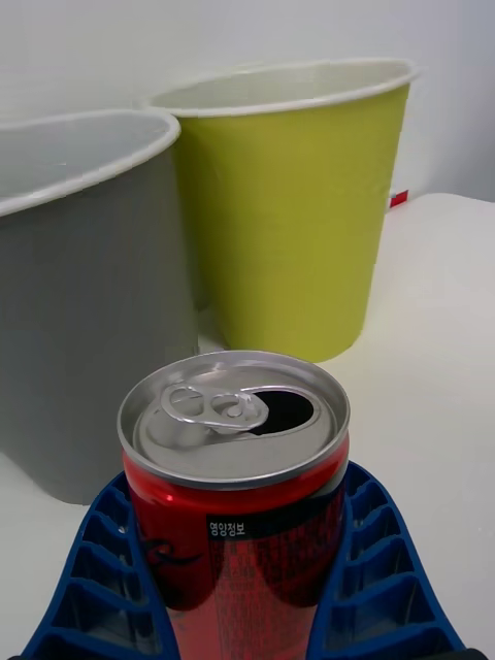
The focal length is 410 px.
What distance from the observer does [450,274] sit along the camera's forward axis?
480 mm

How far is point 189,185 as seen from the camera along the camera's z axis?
0.953 ft

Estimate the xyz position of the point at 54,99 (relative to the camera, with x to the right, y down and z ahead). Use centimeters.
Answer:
(-14.8, -18.0, 31.1)

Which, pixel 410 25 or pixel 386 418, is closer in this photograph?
pixel 386 418

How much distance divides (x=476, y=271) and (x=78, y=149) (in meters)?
0.44

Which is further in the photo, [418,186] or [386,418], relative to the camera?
[418,186]

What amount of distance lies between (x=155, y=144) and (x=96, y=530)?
16.3cm

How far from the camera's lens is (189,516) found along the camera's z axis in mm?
90

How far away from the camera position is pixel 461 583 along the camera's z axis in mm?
231

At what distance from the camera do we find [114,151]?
0.29 m

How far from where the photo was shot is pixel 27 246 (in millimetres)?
161

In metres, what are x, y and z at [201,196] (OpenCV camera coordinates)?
(-0.032, -0.098, 0.291)

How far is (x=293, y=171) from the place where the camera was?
0.26 m

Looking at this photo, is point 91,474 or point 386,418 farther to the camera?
point 386,418

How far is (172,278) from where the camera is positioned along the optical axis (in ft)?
0.80

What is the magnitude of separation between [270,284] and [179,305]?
0.09 metres

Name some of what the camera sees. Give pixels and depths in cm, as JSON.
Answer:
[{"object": "can", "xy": [238, 495], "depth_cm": 8.7}, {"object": "gray bin", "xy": [84, 299], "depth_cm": 19.1}]

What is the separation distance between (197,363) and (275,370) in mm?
26
